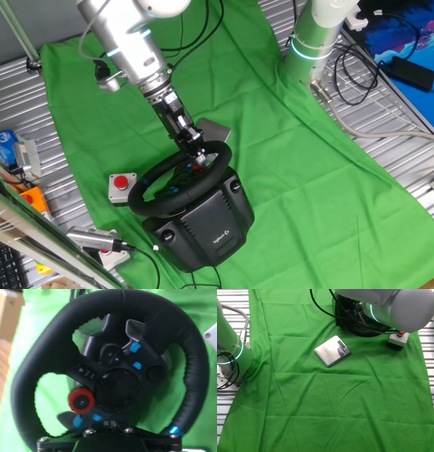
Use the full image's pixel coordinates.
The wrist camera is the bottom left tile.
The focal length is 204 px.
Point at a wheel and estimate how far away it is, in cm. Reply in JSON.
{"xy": [34, 357], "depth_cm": 22.9}
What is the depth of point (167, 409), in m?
0.419
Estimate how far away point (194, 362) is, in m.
0.290
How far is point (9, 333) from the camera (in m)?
1.594
